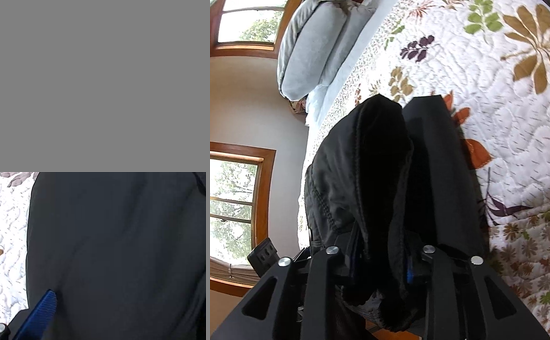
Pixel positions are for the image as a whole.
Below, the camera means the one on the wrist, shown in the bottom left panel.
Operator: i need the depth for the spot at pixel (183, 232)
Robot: 0.142m
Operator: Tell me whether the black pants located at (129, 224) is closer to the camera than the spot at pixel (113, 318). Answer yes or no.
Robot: no
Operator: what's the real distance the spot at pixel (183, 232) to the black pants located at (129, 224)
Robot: 0.047m
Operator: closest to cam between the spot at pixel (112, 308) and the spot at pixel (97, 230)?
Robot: the spot at pixel (112, 308)
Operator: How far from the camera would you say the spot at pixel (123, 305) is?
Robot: 0.128m
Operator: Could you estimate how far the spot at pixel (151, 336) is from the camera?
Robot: 0.118m
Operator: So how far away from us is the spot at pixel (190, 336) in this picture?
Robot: 0.118m
